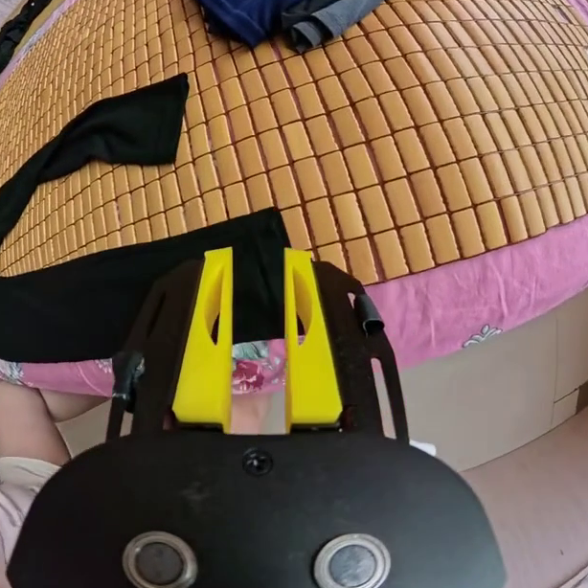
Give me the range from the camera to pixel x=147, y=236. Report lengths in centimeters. About 25.4 cm from the camera.
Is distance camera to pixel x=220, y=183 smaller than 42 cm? yes
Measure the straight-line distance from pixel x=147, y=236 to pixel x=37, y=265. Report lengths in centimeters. My estimate is 26.9 cm.
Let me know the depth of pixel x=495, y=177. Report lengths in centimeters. Roughly 18.1 cm from the viewpoint.
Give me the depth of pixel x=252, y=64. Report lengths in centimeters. About 20.7 cm.
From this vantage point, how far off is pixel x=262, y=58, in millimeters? Its depth is about 204 mm.
